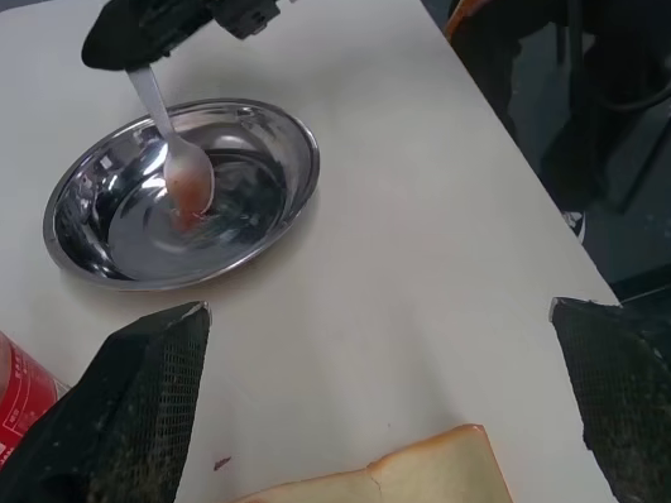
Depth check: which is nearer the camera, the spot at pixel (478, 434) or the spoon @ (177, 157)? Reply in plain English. That's the spot at pixel (478, 434).
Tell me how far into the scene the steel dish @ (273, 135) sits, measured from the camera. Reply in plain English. Its depth is about 281 mm.
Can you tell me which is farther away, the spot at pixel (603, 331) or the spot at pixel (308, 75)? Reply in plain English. The spot at pixel (308, 75) is the more distant one.
